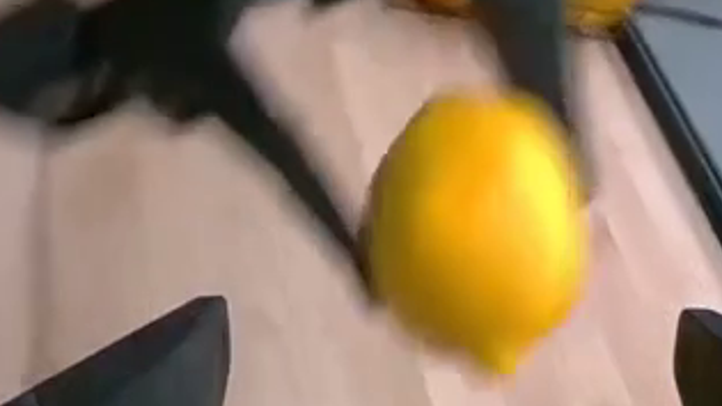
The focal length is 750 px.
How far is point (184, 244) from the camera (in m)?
0.398
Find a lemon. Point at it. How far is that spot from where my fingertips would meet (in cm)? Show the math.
Where the fingertips would meet: at (467, 330), depth ≈ 10.9 cm
Lemon: at (475, 223), depth ≈ 14.9 cm
Ahead = object depth - fingertip depth = 14.9 - 10.9 = 4.0 cm
Right of the fingertips ≈ 0.6 cm
Down from the fingertips ≈ -1.4 cm
Total distance = sqrt(ahead^2 + right^2 + down^2) = sqrt(4.0^2 + 0.6^2 + (-1.4)^2) = 4.3 cm
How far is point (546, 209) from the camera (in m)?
0.154
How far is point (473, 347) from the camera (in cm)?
15.9
